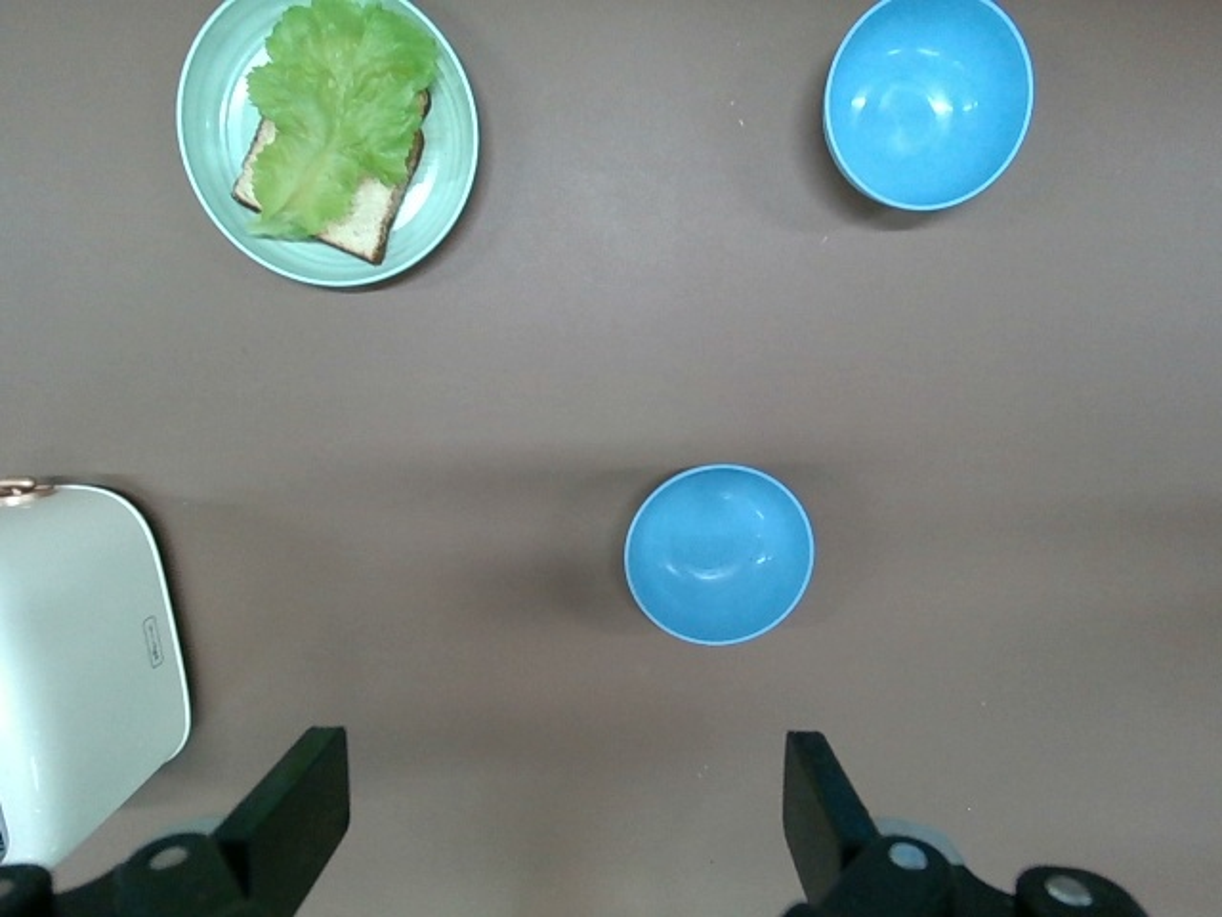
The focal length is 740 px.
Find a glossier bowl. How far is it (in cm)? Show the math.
Position in the image: (928, 102)
Opposite edges: (823, 106), (1033, 106)
Span in the image = 1033 − 823 = 210 px
Actual span ≈ 13.2 cm
Distance from the camera = focal length × actual span / span in the image = 740 × 13.2 / 210 = 46.5 cm
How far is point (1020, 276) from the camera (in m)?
0.536
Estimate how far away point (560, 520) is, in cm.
56.6
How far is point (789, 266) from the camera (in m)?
0.532
